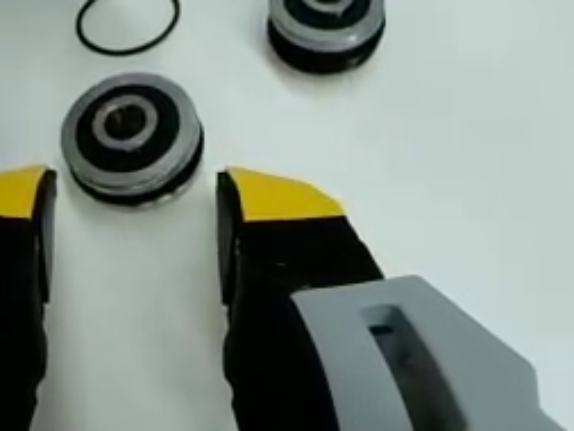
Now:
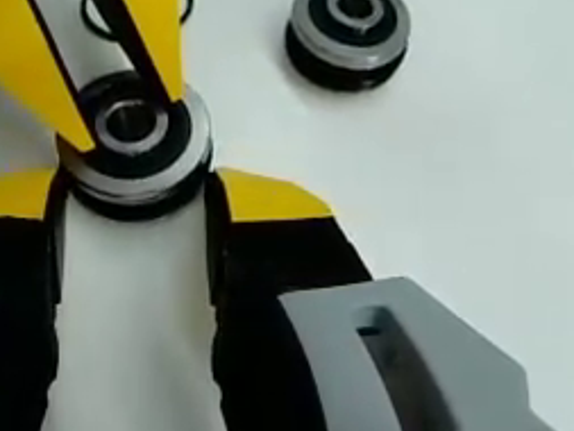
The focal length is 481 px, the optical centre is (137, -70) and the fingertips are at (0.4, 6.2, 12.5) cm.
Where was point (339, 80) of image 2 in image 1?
[320, 63]
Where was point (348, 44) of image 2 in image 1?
[324, 28]
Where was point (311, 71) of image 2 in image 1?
[293, 57]
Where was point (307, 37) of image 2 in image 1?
[284, 27]
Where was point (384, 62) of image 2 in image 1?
[364, 39]
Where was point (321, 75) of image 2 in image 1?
[302, 61]
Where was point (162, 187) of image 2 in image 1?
[155, 176]
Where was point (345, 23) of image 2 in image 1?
[320, 10]
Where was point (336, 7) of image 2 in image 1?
out of view
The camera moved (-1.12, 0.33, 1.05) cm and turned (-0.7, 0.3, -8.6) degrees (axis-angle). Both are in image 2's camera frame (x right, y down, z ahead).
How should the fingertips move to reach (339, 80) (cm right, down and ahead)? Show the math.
Same point in image 1: (320, 63)
Lens distortion: too large to triangulate
Depth by eye ≈ 13.6 cm
Right of the camera ≈ 6.3 cm
Down from the camera ≈ 4.7 cm
Offset = (right, down, depth) - fingertips = (6.3, 4.7, 13.6) - (0.4, 6.2, 12.5) = (5.9, -1.5, 1.1) cm
Would the fingertips close on that exact spot? no
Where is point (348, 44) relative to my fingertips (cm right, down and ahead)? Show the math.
Same point in image 1: (324, 28)
Lens distortion: too large to triangulate
Depth by eye ≈ 13.6 cm
Right of the camera ≈ 6.5 cm
Down from the camera ≈ 3.5 cm
Offset = (right, down, depth) - fingertips = (6.5, 3.5, 13.6) - (0.4, 6.2, 12.5) = (6.1, -2.7, 1.1) cm
Would the fingertips close on that exact spot? no
